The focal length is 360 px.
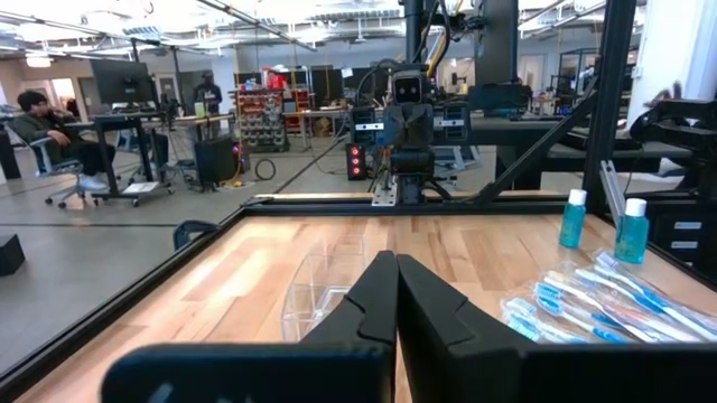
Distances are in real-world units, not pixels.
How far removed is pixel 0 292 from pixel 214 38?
312.0 cm

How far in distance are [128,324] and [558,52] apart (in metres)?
4.14

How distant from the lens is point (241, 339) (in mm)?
319

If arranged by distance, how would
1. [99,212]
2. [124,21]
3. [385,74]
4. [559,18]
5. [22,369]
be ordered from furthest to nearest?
[124,21], [559,18], [99,212], [385,74], [22,369]

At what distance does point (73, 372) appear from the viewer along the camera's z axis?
294 mm

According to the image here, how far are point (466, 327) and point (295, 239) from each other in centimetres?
43.7

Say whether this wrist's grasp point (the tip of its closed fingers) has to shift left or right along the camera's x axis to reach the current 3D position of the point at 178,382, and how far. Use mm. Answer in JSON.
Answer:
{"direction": "left", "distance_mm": 28}

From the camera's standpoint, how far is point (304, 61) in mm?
4060

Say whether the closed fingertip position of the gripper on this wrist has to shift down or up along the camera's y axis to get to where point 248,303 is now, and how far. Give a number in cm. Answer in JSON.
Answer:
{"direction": "down", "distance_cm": 8.1}

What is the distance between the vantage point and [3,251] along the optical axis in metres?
1.99

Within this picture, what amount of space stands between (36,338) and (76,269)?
590 mm

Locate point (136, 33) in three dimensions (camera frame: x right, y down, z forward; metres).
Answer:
(-2.438, -1.855, 3.876)

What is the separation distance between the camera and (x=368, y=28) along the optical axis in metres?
3.73

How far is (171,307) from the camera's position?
0.37 meters

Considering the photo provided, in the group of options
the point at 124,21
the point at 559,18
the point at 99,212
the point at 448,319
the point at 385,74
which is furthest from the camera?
the point at 124,21

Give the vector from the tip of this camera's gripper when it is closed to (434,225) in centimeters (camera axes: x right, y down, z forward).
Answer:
(8.9, 1.0, 38.9)

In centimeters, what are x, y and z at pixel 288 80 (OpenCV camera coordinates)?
(-77.8, -132.3, 384.4)

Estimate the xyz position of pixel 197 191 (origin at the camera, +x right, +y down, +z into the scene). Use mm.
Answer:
(-1370, -105, 3021)

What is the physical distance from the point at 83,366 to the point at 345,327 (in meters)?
0.35

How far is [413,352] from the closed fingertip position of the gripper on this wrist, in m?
0.03

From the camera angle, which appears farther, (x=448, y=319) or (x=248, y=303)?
(x=248, y=303)

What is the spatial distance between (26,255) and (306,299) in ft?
8.85

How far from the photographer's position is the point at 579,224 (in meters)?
0.42

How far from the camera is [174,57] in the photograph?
395.5 cm

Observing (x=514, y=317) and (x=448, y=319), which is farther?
(x=514, y=317)

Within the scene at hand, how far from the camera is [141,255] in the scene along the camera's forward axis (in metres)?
2.09

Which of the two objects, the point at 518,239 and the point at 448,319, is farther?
the point at 518,239
